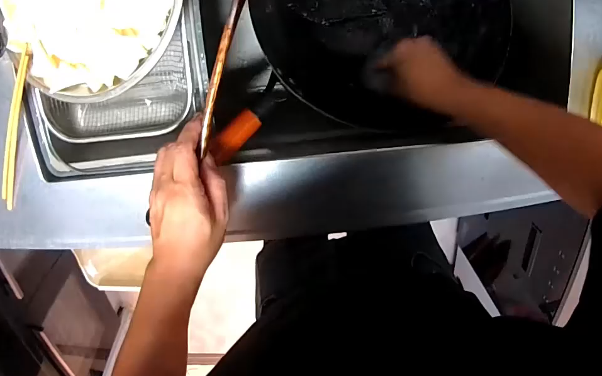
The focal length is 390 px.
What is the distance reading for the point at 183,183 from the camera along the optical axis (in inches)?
13.37

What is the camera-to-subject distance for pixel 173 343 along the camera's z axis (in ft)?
1.135

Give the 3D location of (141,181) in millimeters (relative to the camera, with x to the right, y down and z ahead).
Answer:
(-199, -6, 455)

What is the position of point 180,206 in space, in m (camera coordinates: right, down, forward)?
(-0.109, 0.018, 0.340)

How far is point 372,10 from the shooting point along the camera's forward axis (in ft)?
1.722

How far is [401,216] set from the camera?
2.091ft

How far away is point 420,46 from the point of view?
1.388 feet

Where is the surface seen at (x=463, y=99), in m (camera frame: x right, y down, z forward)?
(0.172, -0.093, 0.377)

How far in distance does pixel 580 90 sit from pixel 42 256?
134.8 cm

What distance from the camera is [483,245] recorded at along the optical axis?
1.387m

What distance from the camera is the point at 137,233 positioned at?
480mm

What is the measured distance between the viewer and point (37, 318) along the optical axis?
0.940 m

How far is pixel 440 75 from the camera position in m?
0.391
